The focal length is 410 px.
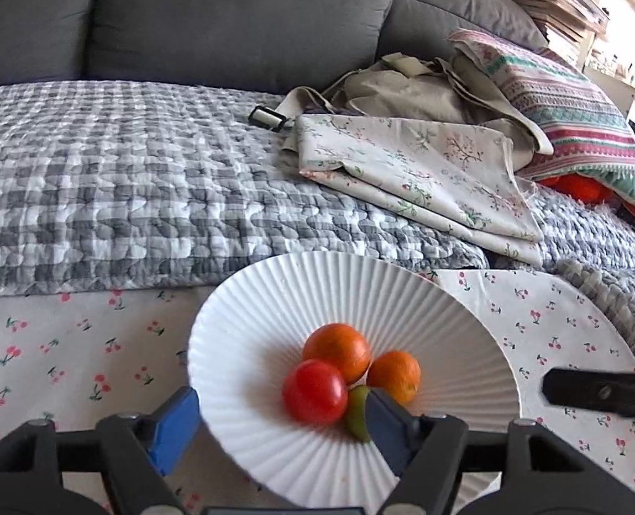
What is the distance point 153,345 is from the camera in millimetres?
259

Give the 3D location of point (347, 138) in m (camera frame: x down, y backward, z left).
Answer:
(-0.153, -0.514, -0.040)

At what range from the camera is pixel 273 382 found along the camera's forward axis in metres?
0.24

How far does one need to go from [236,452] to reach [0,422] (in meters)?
0.15

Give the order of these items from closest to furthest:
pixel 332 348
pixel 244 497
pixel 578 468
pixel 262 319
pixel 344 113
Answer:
pixel 578 468 < pixel 244 497 < pixel 332 348 < pixel 262 319 < pixel 344 113

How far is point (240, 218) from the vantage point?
33.8 centimetres

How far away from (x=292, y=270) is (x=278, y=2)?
24.77 inches

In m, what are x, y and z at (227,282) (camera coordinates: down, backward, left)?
(0.017, -0.273, 0.061)

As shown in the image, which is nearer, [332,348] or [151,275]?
[332,348]

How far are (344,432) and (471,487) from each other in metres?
0.09

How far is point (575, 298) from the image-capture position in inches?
15.72

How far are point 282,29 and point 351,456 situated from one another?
28.90 inches

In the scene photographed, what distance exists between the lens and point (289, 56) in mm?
712

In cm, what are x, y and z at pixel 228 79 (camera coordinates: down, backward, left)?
(-33.5, -70.5, 15.8)

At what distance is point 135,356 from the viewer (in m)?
0.25

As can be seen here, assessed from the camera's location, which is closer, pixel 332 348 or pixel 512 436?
pixel 512 436

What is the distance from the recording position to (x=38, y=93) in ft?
1.72

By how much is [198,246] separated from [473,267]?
0.27 meters

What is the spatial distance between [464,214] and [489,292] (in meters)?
0.10

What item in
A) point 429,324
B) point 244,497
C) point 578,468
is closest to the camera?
point 578,468

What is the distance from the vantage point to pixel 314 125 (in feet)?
1.67

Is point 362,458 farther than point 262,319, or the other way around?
point 262,319

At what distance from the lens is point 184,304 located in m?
0.30
